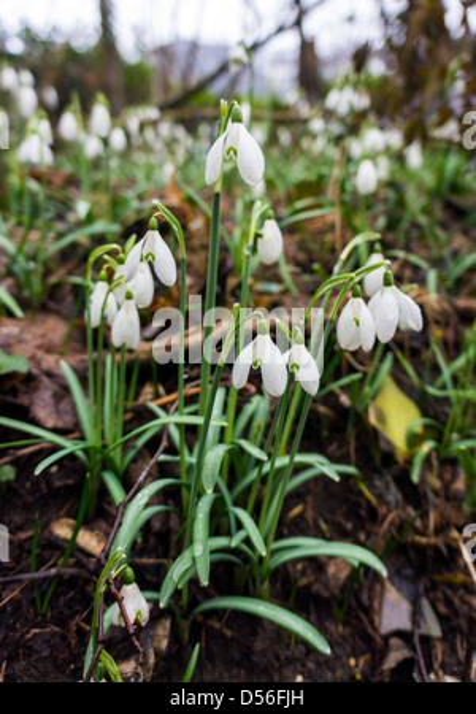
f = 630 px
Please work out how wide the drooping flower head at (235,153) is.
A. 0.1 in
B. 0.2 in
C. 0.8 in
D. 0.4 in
C. 0.8 in
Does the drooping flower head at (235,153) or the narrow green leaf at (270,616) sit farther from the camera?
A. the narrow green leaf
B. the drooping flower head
A. the narrow green leaf
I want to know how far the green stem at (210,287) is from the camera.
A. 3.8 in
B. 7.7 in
B. 7.7 in
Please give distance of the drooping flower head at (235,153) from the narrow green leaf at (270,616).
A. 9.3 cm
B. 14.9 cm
B. 14.9 cm
